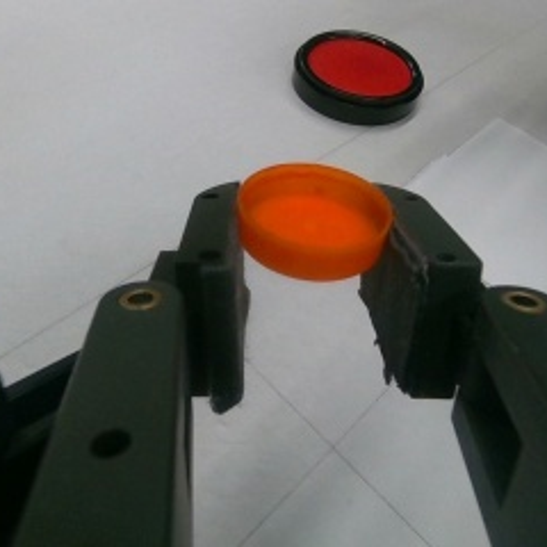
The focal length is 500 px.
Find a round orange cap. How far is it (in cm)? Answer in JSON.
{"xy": [313, 217], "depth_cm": 11.1}
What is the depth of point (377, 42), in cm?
27.2
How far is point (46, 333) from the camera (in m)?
0.16
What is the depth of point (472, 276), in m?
0.09
